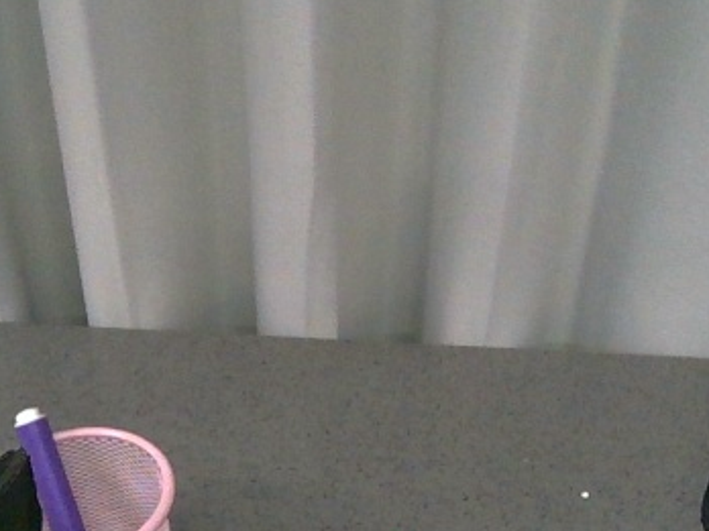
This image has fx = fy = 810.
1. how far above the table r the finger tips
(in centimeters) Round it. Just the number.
28
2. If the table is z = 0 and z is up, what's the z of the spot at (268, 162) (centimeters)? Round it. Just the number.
15
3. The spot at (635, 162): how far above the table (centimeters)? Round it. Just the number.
14
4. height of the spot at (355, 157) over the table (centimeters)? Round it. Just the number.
15
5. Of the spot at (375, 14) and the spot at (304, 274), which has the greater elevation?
spot at (375, 14)
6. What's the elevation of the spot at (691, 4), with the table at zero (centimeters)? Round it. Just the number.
26
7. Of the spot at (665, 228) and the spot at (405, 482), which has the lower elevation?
spot at (405, 482)
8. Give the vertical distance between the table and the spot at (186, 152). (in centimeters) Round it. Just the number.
14
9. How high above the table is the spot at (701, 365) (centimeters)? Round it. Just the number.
0
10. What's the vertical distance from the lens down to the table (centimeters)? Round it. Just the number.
35
